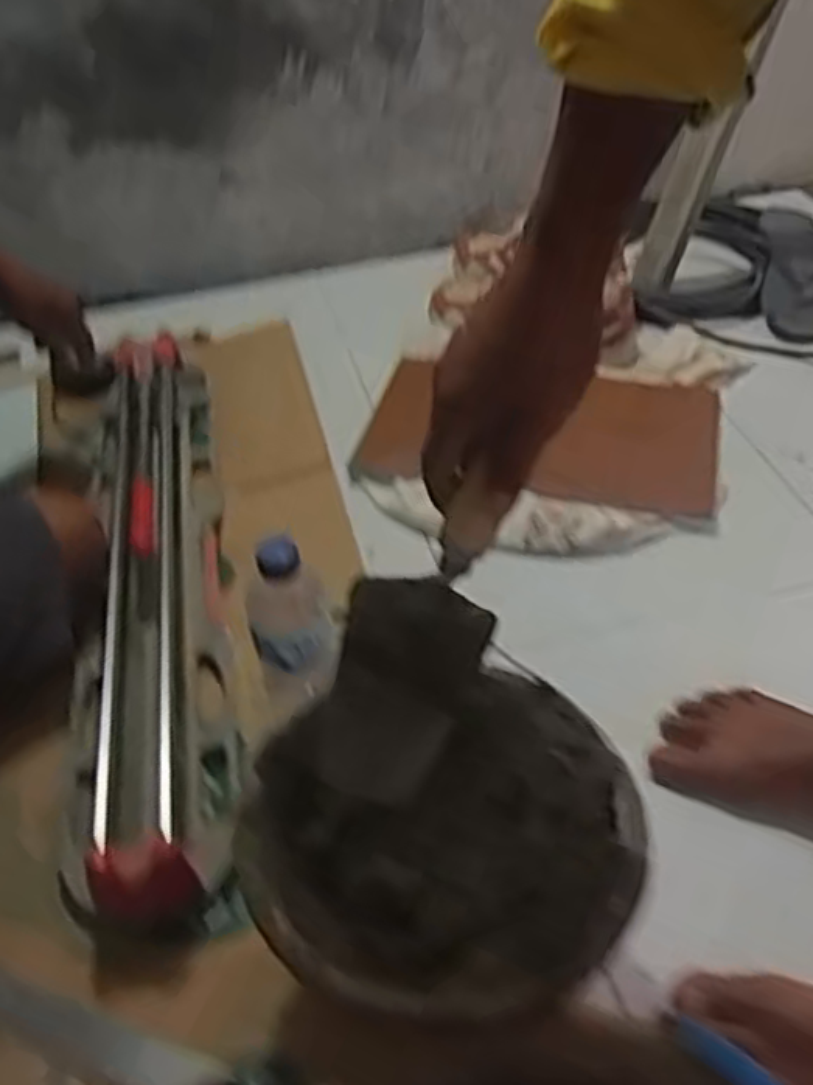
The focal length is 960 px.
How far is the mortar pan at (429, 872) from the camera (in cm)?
63.4
